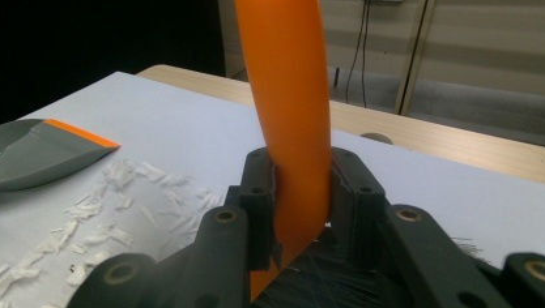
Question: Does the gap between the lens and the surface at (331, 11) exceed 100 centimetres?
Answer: yes

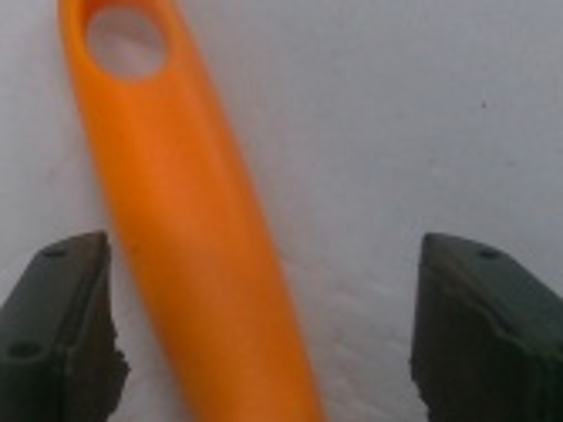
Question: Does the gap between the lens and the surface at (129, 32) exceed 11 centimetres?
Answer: yes

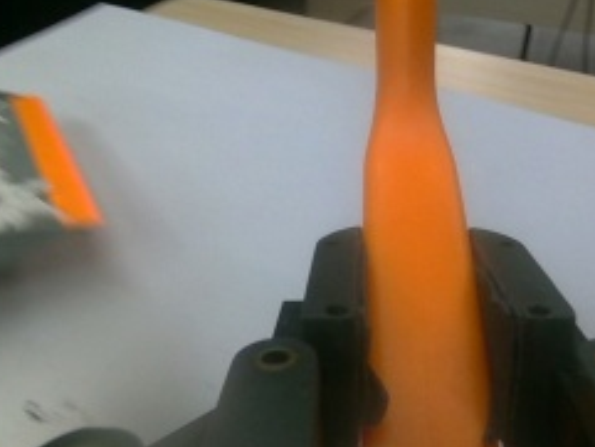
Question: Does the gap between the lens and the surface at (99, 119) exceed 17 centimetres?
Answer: yes

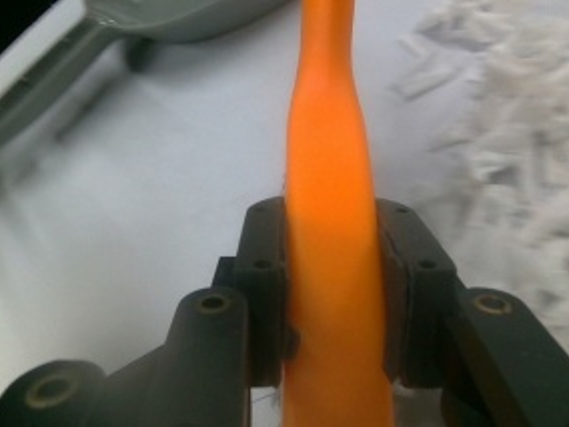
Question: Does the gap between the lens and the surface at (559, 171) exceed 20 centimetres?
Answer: no

